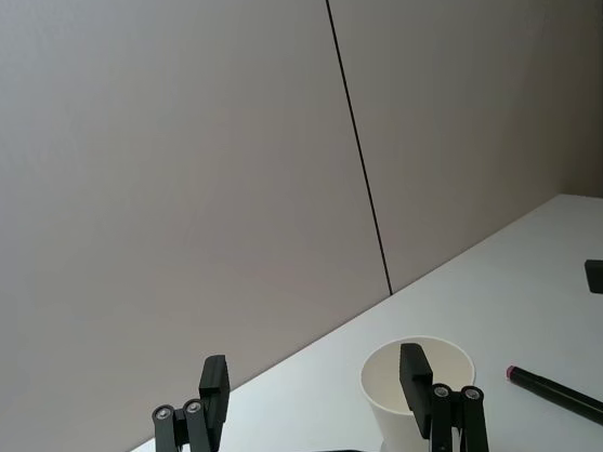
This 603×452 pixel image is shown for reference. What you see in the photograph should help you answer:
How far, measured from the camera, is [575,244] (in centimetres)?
67.2

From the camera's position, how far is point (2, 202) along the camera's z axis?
41.7 centimetres

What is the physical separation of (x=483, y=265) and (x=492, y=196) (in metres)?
0.170

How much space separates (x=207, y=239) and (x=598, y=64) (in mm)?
826

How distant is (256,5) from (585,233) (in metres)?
0.616

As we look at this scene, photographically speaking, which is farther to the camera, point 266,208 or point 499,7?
point 499,7

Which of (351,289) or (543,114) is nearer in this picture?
(351,289)

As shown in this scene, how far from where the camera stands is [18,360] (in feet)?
1.498

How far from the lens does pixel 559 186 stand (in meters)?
0.871

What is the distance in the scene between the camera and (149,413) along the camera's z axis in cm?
54.9

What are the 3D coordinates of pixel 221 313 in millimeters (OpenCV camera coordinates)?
(-108, 117, 569)

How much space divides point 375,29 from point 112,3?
1.096 ft

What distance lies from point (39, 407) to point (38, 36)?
1.319 ft

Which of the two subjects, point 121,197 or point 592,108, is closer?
point 121,197

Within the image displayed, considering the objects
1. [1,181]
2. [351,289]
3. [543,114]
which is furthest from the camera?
[543,114]

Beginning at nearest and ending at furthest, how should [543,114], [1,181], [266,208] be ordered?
[1,181] < [266,208] < [543,114]

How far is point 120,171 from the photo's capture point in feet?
1.530

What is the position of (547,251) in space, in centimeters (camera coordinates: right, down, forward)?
(38.6, 4.0, 67.2)

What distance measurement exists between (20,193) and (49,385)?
0.737 feet

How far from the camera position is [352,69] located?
0.580m

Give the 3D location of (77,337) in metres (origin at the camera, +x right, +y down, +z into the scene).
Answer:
(-0.259, 0.130, 0.484)

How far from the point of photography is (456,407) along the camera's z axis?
0.157 metres

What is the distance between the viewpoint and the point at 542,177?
0.839 m
